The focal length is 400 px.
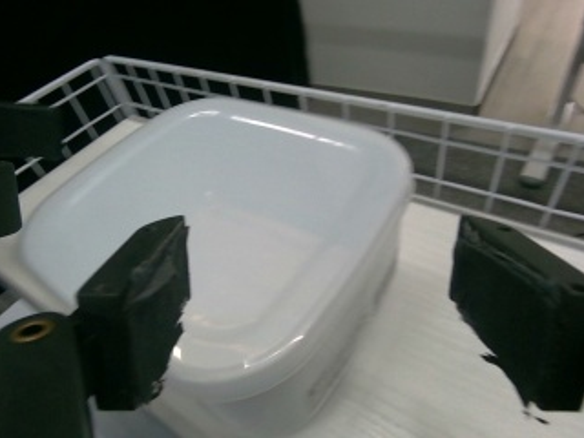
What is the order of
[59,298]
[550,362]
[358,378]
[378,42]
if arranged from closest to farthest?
[550,362]
[59,298]
[358,378]
[378,42]

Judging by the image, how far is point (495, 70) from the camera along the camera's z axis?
5.946 feet

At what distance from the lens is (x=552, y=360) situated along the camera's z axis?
6.6 cm

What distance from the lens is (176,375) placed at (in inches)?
3.92

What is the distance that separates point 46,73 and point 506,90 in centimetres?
169.5

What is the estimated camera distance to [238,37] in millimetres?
1383

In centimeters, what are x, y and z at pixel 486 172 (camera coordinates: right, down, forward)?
(71.6, -17.1, 146.4)

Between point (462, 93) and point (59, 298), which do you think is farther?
point (462, 93)

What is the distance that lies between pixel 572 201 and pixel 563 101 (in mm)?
355

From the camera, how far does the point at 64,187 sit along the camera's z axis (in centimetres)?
15.9

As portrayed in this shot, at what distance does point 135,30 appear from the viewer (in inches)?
42.45

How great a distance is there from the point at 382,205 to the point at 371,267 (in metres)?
0.021

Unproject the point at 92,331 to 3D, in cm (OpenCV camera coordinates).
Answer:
(-3.3, 1.9, 6.5)

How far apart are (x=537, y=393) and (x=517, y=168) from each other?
1553 millimetres

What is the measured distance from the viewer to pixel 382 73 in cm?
163.6

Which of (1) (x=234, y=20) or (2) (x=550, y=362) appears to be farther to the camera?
(1) (x=234, y=20)

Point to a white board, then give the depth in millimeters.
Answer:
(451, 384), 147 millimeters

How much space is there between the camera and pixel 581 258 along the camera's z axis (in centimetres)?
17.6
